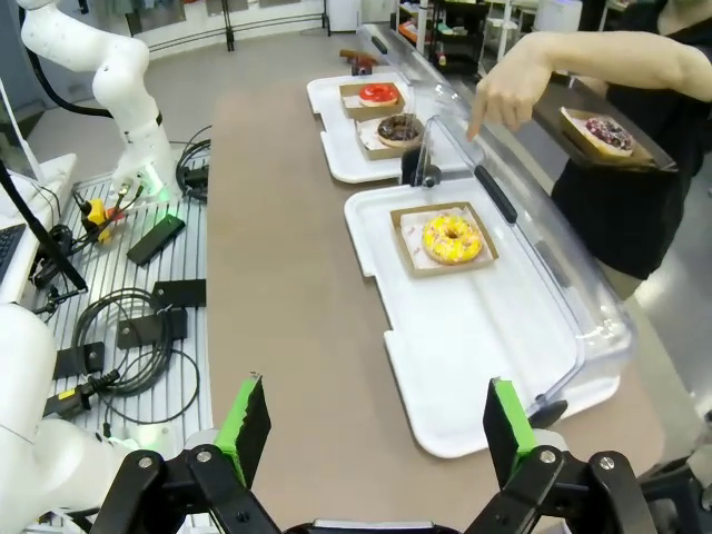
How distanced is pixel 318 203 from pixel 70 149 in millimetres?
2970

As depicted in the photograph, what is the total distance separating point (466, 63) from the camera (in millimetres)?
2975

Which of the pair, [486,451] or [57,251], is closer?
[486,451]

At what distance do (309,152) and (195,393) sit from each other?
526mm

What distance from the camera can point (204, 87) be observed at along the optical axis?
2.887 metres

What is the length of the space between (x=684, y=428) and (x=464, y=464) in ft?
5.067

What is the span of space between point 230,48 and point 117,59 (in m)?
3.376

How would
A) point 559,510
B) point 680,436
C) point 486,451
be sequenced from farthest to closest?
point 680,436
point 486,451
point 559,510

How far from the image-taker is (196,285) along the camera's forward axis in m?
0.776

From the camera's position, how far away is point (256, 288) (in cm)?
60.0

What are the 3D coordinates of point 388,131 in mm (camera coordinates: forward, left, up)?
(815, -58, 304)

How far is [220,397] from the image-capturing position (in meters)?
0.490

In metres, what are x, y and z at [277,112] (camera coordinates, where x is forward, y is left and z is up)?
(0.924, 0.206, 0.400)

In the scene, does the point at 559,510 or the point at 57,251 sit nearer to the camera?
the point at 559,510

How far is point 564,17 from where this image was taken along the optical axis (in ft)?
7.958

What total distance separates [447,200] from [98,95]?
2.488 ft

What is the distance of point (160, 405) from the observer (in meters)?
0.626

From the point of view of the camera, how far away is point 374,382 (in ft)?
1.664

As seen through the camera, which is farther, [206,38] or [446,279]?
[206,38]

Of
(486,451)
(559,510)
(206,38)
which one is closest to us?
(559,510)

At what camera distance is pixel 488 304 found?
22.64 inches

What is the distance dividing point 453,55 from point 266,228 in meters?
2.997

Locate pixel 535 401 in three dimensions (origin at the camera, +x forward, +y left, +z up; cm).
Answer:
(42.7, -20.4, -14.6)
